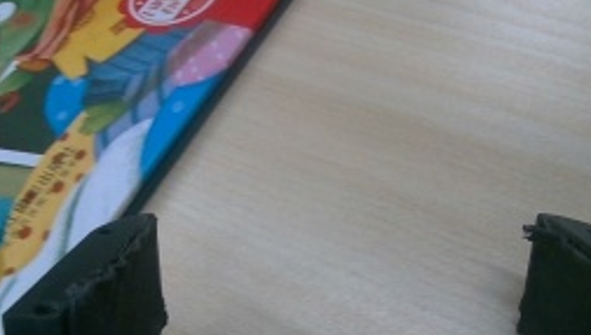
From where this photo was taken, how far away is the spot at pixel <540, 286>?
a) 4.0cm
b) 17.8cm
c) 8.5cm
c) 8.5cm

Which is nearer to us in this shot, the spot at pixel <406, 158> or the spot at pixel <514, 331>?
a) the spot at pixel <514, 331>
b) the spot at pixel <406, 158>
a) the spot at pixel <514, 331>

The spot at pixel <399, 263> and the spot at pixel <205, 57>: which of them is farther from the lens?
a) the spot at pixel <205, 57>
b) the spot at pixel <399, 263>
a) the spot at pixel <205, 57>

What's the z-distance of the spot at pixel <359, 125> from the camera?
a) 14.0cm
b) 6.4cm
a) 14.0cm

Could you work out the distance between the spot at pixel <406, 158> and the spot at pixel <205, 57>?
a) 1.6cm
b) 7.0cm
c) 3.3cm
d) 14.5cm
b) 7.0cm

